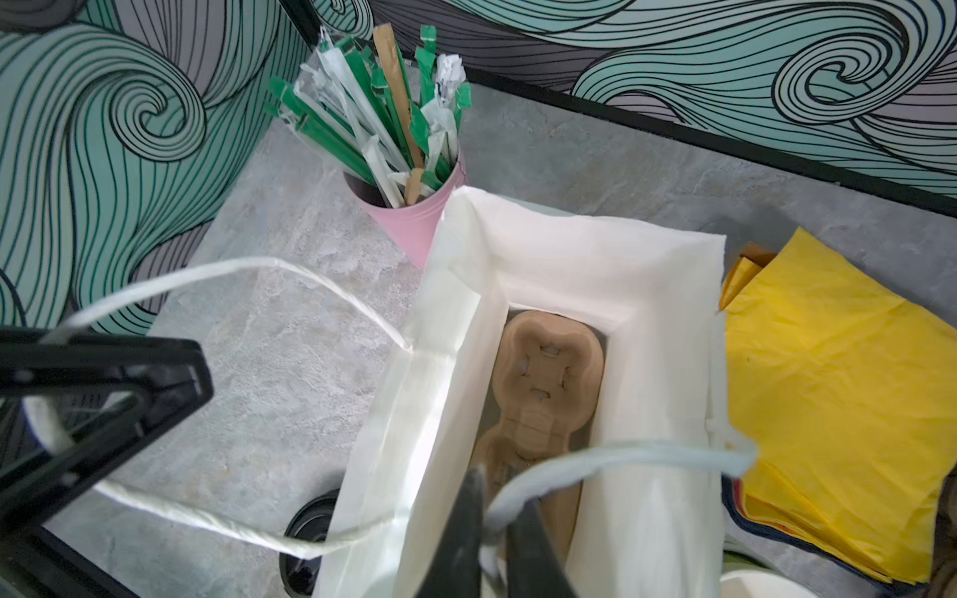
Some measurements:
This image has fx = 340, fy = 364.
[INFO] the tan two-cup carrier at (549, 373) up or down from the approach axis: down
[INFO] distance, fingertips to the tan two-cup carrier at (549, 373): 0.260 meters
